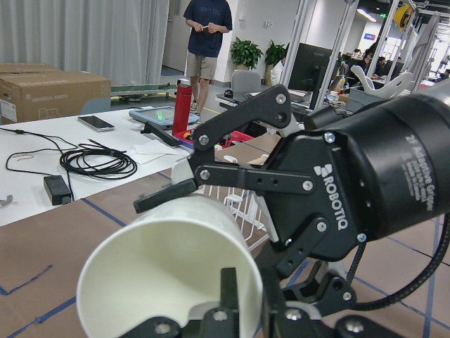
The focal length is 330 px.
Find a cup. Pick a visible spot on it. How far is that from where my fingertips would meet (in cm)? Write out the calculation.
Where the fingertips would meet: pixel (252, 287), depth ≈ 16.0 cm
Cup: pixel (155, 267), depth ≈ 20.9 cm
Ahead = object depth - fingertip depth = 20.9 - 16.0 = 4.9 cm
Right of the fingertips ≈ -5.8 cm
Down from the fingertips ≈ 0.5 cm
Distance = sqrt(ahead^2 + right^2 + down^2) = sqrt(4.9^2 + (-5.8)^2 + 0.5^2) = 7.6 cm
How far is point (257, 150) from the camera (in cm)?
125.6
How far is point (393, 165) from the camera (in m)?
0.168
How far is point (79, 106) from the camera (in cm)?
298.5
